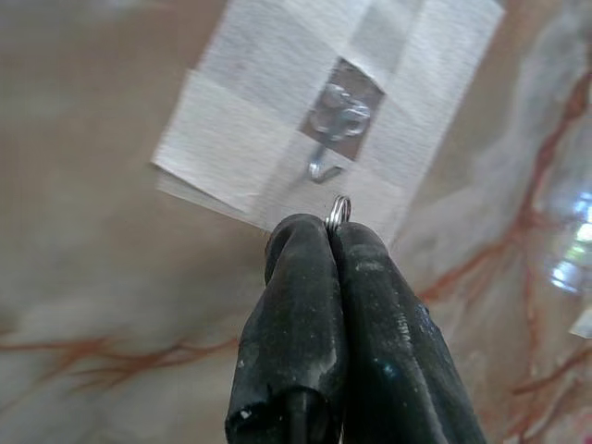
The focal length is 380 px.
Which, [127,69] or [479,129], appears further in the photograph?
[479,129]

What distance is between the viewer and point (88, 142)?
95 millimetres

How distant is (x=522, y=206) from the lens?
0.608ft

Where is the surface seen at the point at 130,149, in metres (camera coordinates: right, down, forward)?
(-0.044, -0.018, 0.100)

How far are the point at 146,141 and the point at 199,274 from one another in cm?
4.8

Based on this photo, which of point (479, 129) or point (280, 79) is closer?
point (280, 79)

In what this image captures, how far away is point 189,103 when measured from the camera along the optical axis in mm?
102

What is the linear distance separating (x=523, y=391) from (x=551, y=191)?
16.4 centimetres

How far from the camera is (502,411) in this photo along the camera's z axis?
264mm

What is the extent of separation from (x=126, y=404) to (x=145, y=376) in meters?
0.015

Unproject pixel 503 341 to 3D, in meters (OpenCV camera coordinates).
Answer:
(0.133, 0.080, 0.228)

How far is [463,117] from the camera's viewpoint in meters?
0.146

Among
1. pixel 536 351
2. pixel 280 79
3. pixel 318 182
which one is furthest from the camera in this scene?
pixel 536 351

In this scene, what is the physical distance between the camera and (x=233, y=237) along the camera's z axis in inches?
4.92

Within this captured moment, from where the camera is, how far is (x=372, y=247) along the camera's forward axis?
78 mm

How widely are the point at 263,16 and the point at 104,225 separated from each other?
74 mm

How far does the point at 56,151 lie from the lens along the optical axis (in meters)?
0.093

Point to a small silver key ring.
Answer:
(340, 209)

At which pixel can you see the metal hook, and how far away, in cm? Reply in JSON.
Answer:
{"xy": [317, 169], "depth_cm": 12.8}
